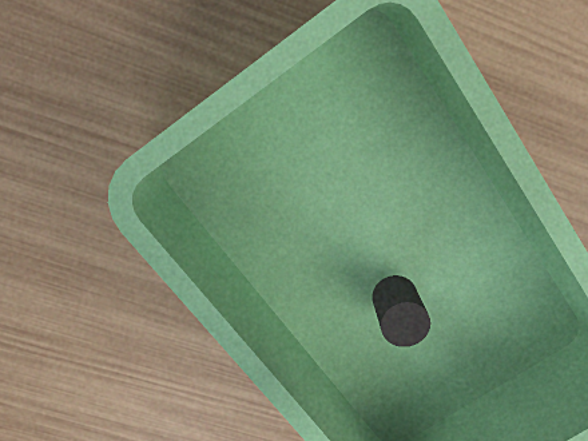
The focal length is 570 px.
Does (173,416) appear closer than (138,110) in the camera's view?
No

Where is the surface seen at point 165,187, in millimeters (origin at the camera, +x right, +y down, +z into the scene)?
(-39, -10, 176)

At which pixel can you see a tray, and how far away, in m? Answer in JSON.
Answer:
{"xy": [369, 209], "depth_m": 0.183}

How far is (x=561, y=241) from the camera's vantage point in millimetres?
148

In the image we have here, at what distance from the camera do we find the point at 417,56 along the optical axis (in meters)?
0.162

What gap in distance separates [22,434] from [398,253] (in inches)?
6.06

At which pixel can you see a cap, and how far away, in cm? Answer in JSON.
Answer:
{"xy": [400, 312], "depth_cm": 17.2}

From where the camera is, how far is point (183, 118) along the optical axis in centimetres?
13.8

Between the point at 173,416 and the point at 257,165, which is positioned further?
the point at 173,416

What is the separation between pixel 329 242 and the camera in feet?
0.613

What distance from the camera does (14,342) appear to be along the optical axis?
20.2 centimetres

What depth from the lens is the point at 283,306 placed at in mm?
194

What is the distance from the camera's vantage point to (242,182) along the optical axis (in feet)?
0.593

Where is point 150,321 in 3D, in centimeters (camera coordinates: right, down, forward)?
(-5.0, 3.5, 19.9)

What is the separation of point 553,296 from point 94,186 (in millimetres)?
158

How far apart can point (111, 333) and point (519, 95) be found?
0.515ft

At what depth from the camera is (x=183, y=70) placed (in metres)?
0.173

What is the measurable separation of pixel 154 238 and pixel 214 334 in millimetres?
31

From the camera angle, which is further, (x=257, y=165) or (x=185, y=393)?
(x=185, y=393)
